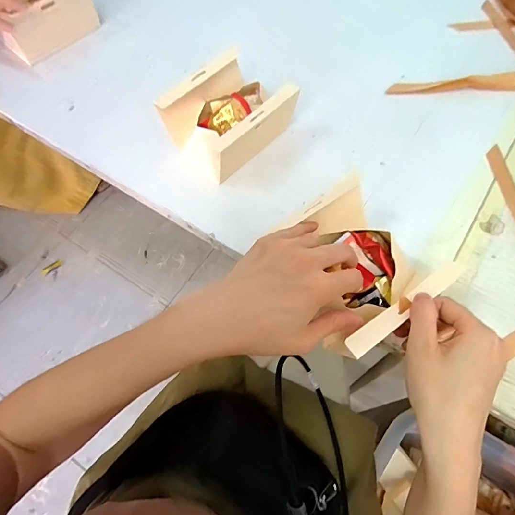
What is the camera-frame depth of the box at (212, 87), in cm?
45.0
